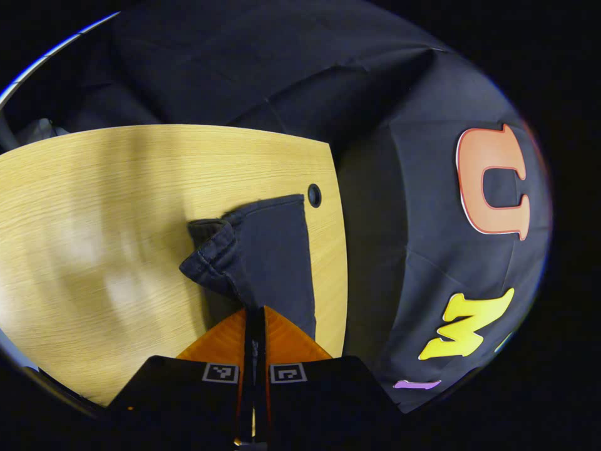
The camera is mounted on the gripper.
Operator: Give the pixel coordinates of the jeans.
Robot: column 261, row 250
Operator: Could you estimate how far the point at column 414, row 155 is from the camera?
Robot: around 37.4 centimetres
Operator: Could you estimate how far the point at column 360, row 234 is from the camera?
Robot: around 51.1 centimetres
